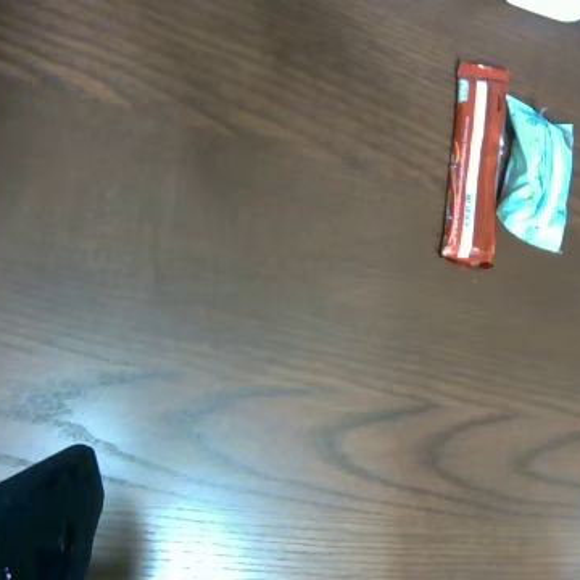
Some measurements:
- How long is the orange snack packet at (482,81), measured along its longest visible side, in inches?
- ~7 inches
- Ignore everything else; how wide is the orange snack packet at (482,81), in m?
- ~0.04 meters
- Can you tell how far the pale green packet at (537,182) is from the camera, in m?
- ~0.45 meters
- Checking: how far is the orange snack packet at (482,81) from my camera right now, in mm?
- ~454 millimeters
